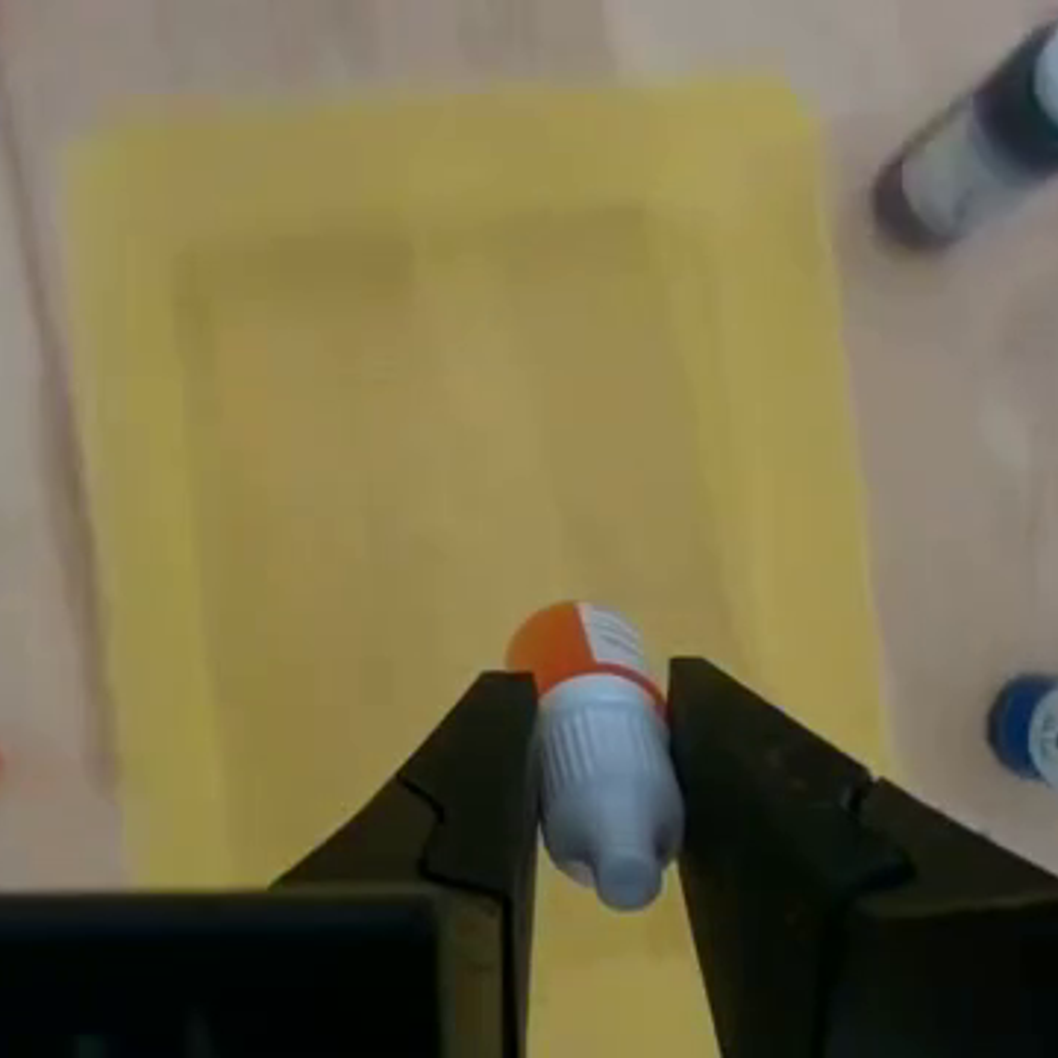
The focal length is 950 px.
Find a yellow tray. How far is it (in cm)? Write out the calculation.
Pixel: (465, 377)
Opposite edges: (91, 510), (851, 423)
Span in the image = sqrt((851 - 91)^2 + (510 - 423)^2) = 765 px
Real span ≈ 22.8 cm
Depth = focal length * real span / span in the image = 950 * 22.8 / 765 = 28.3 cm
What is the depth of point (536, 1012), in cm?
28.2
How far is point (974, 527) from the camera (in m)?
0.295
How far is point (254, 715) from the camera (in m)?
0.276
